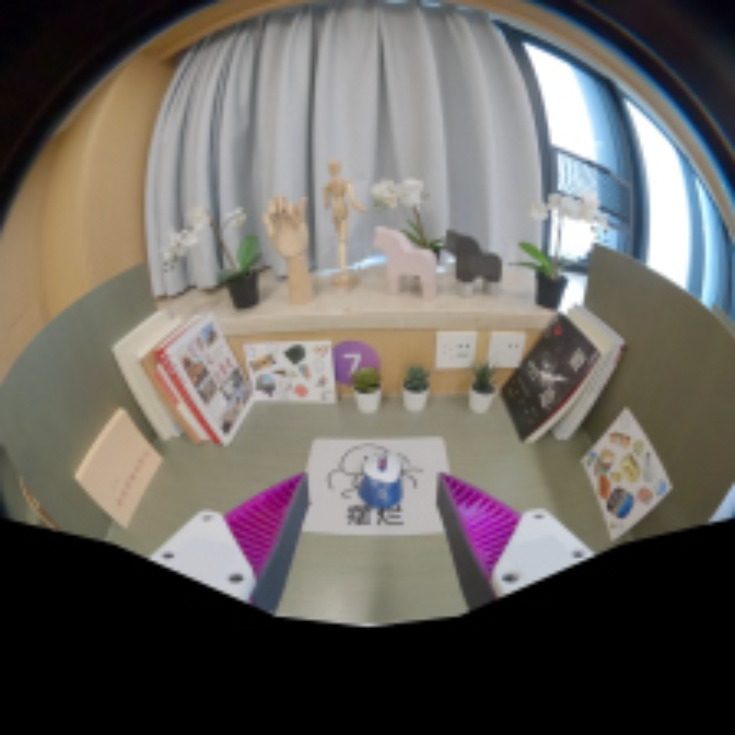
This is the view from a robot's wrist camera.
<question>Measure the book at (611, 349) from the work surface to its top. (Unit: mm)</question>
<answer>roughly 240 mm</answer>
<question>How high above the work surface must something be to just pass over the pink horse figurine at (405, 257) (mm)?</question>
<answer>roughly 350 mm</answer>
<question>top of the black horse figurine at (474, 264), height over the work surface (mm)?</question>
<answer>roughly 356 mm</answer>
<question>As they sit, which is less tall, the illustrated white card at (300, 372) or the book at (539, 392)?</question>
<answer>the illustrated white card</answer>
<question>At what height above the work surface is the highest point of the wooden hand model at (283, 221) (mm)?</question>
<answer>roughly 437 mm</answer>
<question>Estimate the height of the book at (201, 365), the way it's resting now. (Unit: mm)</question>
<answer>roughly 233 mm</answer>
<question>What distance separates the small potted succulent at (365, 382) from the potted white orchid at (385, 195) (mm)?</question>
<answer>roughly 428 mm</answer>
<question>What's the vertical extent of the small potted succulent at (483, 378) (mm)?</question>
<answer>roughly 102 mm</answer>
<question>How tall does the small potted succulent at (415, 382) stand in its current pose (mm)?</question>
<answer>roughly 91 mm</answer>
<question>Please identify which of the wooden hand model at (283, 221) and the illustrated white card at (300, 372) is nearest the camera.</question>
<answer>the wooden hand model</answer>
